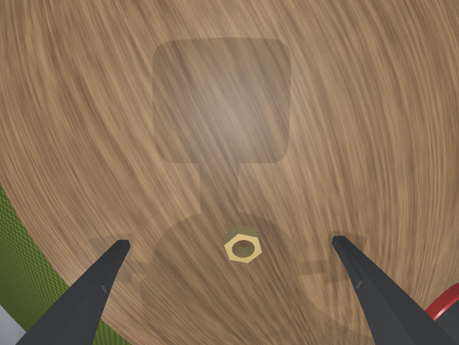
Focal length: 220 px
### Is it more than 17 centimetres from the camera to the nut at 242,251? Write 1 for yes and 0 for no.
0

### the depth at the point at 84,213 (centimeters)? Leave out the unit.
10.4

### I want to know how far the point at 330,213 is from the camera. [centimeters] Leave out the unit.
10.2

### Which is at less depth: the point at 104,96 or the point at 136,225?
point at 104,96

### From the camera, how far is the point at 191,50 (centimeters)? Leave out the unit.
7.9

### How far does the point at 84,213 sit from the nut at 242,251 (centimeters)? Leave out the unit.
9.0

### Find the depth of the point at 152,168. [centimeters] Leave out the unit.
9.5

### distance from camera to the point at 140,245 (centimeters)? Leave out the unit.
10.9

